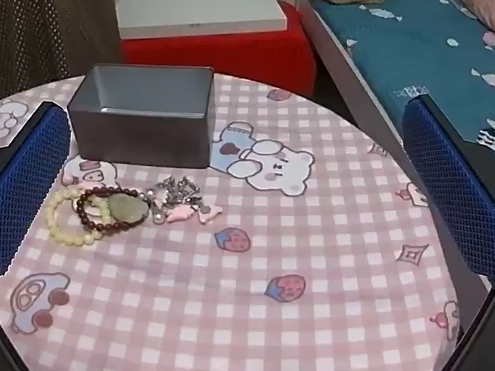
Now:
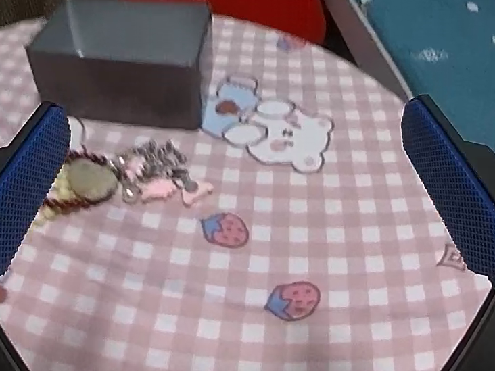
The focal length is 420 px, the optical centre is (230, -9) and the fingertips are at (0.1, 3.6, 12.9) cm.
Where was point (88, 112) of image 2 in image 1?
[117, 157]
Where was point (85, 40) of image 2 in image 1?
[110, 99]
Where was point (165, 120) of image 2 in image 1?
[180, 161]
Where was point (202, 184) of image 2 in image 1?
[214, 208]
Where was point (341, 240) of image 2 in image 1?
[321, 244]
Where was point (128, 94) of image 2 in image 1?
[149, 142]
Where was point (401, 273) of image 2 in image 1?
[367, 267]
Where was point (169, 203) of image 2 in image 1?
[189, 223]
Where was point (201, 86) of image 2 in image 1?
[208, 133]
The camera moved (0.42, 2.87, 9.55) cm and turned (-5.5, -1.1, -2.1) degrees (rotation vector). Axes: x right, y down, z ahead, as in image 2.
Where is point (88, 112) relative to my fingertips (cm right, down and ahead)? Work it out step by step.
Same point in image 1: (117, 157)
Lens distortion: significant, but it mostly cancels in the depth
Corrected for the turn = (117, 157) rotated by (5.5, 1.1, 2.1) degrees = (124, 107)
Disparity in x = 124 - 88 = 36 px
Pixels from centre = 124 - 230 = -106 px
Depth = (focal length * move right - pixels from centre * move ahead) / disparity = (420 * 0.42 - (-106) * 9.55) / 36 = (176.4 - (-1012.3)) / 36 = 1188.7 / 36 = 33.0 cm
Right of the camera ≈ -12.1 cm
Down from the camera ≈ 10.3 cm
Offset = (right, down, depth) - fingertips = (-12.1, 10.3, 33.0) - (0.1, 3.6, 12.9) = (-12.2, 6.7, 20.1) cm
Between the fingers? no
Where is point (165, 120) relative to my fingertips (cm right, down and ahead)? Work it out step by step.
Same point in image 1: (180, 161)
Lens distortion: significant, but it mostly cancels in the depth
Corrected for the turn = (180, 161) rotated by (5.5, 1.1, 2.1) degrees = (184, 114)
Disparity in x = 184 - 165 = 19 px
Pixels from centre = 184 - 230 = -46 px
Depth = (focal length * move right - pixels from centre * move ahead) / disparity = (420 * 0.42 - (-46) * 9.55) / 19 = (176.4 - (-439.3)) / 19 = 615.7 / 19 = 32.4 cm
Right of the camera ≈ -5.3 cm
Down from the camera ≈ 10.4 cm
Offset = (right, down, depth) - fingertips = (-5.3, 10.4, 32.4) - (0.1, 3.6, 12.9) = (-5.4, 6.8, 19.5) cm
Between the fingers? no
